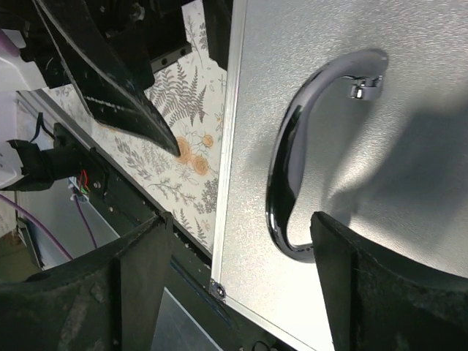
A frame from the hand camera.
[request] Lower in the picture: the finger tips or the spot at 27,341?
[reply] The spot at 27,341.
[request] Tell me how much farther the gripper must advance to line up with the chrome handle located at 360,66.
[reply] 3.6 centimeters.
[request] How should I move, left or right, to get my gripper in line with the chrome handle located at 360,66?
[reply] Right.
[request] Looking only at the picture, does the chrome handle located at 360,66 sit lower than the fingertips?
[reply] No.
